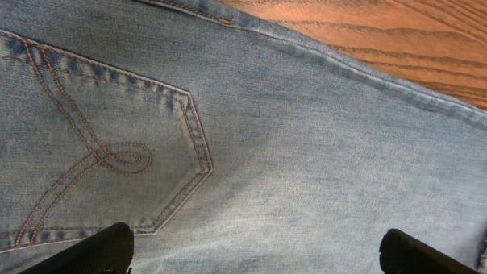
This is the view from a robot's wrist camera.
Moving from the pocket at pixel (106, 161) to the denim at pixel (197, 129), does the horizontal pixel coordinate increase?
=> Yes
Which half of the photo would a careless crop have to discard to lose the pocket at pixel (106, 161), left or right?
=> Left
